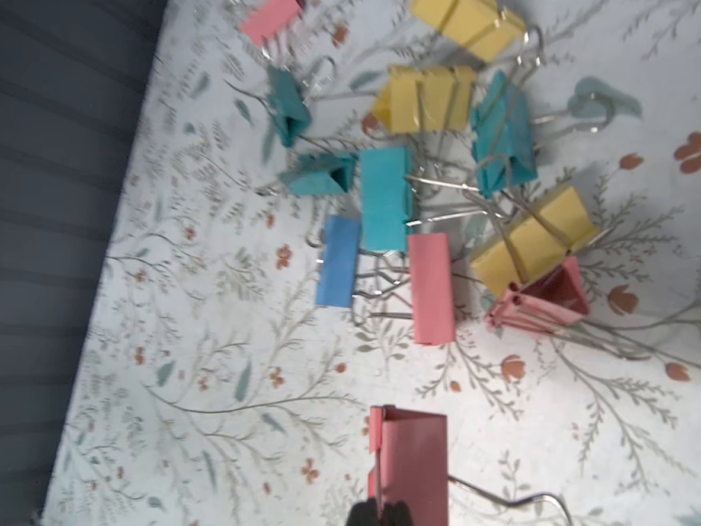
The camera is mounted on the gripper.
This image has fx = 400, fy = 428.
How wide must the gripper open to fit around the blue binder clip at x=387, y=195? roughly 29 millimetres
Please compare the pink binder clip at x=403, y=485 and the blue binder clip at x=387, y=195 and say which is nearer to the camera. I'd say the pink binder clip.
